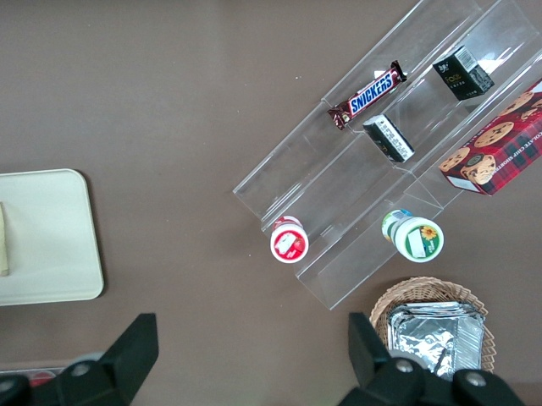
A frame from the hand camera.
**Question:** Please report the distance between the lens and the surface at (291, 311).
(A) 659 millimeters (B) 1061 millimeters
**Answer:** (A) 659 millimeters

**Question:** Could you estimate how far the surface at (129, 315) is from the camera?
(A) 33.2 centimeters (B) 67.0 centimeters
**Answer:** (B) 67.0 centimeters

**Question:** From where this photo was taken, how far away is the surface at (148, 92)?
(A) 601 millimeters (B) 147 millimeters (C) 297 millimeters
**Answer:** (A) 601 millimeters

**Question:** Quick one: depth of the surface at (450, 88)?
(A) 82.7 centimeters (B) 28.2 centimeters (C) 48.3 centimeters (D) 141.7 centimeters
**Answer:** (C) 48.3 centimeters

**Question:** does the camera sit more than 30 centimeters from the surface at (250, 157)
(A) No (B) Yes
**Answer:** (B) Yes

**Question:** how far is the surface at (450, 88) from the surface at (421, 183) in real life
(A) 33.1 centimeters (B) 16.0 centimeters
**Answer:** (B) 16.0 centimeters

